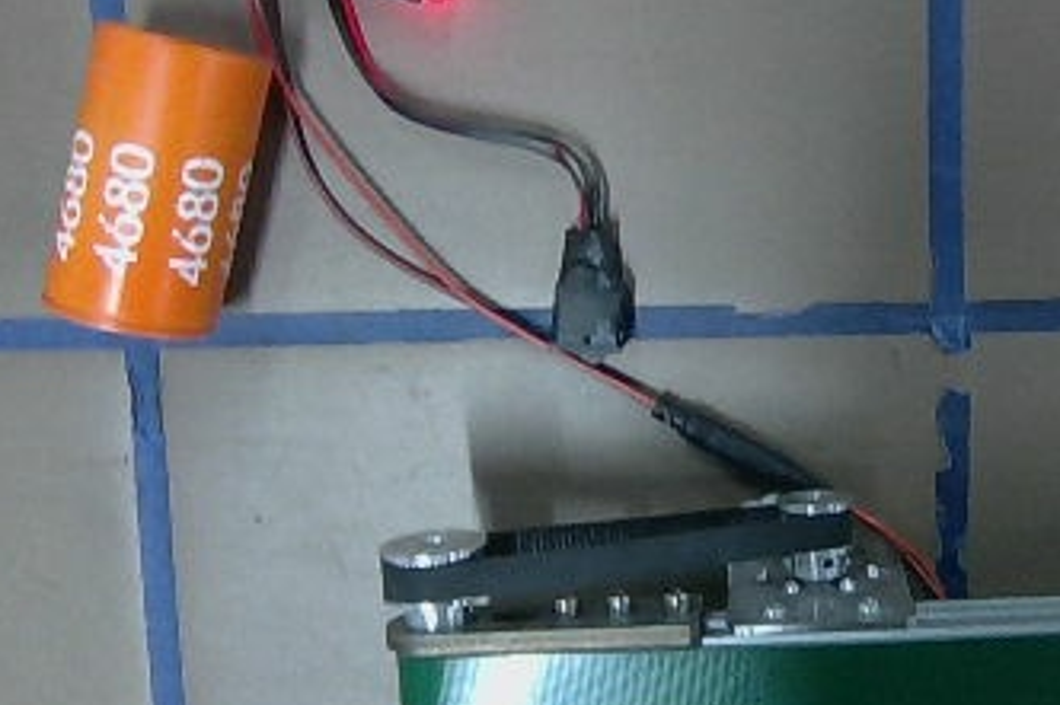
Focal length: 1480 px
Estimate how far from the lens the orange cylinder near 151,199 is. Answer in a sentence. The camera is 40.2 cm from the orange cylinder near 151,199.
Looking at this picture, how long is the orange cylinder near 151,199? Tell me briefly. around 8.1 cm
